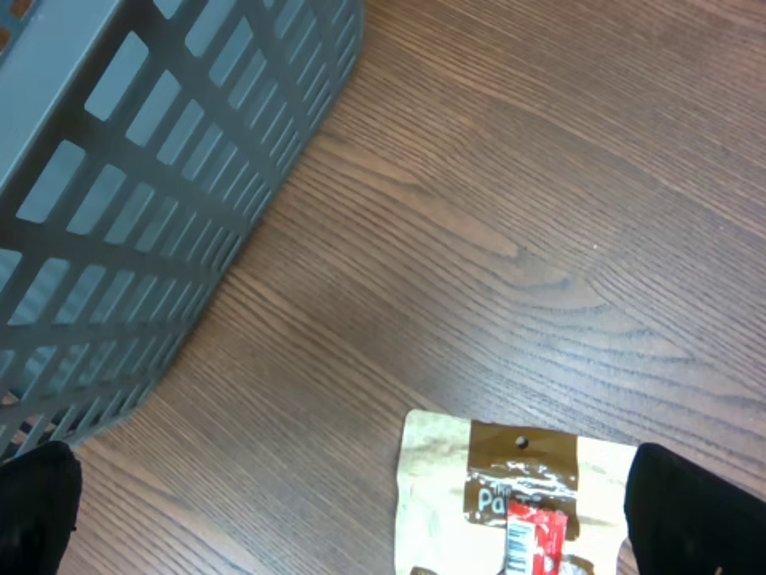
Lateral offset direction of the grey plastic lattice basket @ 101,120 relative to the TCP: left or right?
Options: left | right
left
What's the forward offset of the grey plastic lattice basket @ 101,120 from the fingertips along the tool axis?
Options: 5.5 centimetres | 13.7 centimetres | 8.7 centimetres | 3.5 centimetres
8.7 centimetres
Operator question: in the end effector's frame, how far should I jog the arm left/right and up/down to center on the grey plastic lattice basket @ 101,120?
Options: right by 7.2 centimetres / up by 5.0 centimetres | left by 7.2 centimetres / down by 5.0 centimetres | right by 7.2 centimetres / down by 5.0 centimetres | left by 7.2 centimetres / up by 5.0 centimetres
left by 7.2 centimetres / up by 5.0 centimetres
